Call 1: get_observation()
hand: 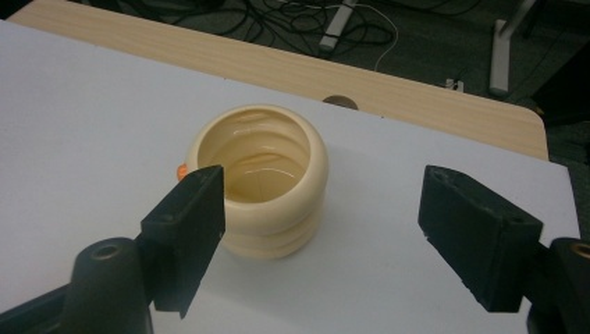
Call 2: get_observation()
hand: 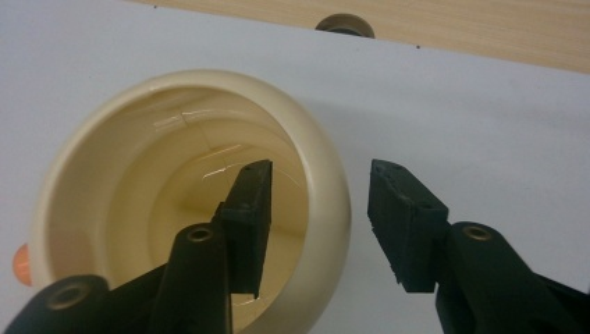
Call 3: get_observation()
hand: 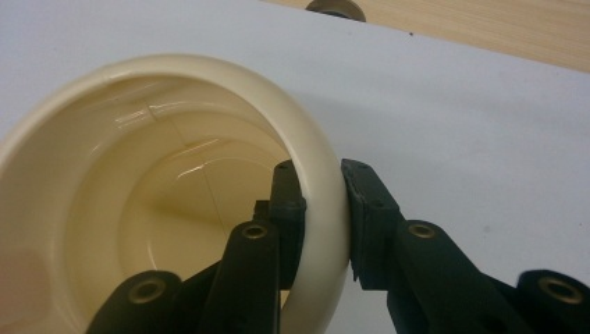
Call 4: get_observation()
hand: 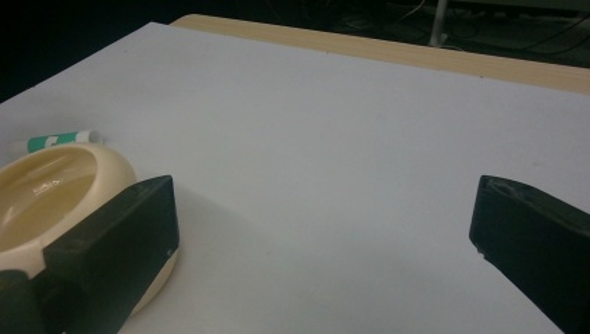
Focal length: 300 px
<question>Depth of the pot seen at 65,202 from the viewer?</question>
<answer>8.9 in</answer>
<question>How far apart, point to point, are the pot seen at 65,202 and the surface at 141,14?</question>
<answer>50.3 in</answer>
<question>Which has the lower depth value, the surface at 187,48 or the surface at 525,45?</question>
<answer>the surface at 187,48</answer>
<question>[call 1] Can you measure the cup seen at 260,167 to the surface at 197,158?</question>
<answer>2.7 in</answer>
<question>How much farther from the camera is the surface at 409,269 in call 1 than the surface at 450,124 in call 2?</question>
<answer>2.6 in</answer>
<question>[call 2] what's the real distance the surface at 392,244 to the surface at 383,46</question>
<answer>6.7 in</answer>
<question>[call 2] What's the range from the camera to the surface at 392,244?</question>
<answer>3.2 in</answer>
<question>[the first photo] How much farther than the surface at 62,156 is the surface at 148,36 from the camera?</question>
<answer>5.3 in</answer>
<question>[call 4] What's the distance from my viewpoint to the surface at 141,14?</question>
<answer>48.4 in</answer>
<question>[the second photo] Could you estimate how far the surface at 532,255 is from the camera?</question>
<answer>6.7 in</answer>
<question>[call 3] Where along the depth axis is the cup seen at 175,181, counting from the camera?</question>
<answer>6.5 in</answer>
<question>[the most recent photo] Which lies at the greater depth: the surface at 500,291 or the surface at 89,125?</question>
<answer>the surface at 89,125</answer>
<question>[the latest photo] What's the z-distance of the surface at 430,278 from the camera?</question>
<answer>8.2 in</answer>
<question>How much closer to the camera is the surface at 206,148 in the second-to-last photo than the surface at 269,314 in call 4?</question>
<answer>1.7 in</answer>
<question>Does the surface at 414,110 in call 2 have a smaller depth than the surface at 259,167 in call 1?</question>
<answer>yep</answer>
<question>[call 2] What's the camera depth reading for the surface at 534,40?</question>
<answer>9.0 in</answer>
